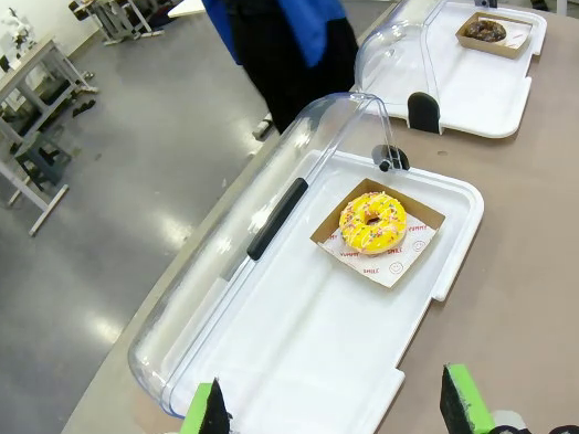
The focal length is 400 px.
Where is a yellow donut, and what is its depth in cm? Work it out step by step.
Position in the image: (374, 221)
Endpoints: (341, 233), (404, 212)
Span in the image = √((404 − 341)² + (233 − 212)²) = 66 px
Real span ≈ 9.1 cm
Distance = focal length × real span / span in the image = 400 × 9.1 / 66 = 55.2 cm
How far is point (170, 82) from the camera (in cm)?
299.6
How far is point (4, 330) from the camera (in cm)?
213.0
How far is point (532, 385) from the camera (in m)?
0.405
